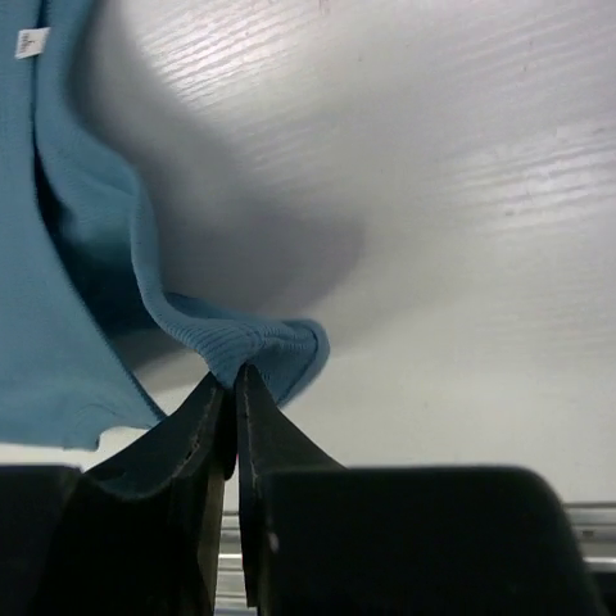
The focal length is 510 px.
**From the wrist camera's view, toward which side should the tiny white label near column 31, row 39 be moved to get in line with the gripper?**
Right.

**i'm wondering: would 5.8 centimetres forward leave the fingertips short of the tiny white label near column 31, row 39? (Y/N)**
Y.

